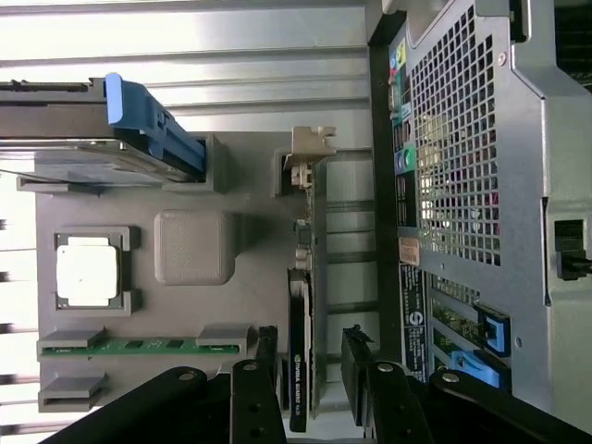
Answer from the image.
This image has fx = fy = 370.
camera-to-gpu @ (302, 314) distance: 20.4 centimetres
farther item, pixel (575, 262) vs pixel (41, 20): pixel (41, 20)
depth of pixel (294, 427): 20.9 centimetres
pixel (468, 126) vs pixel (86, 268) nearer: pixel (468, 126)
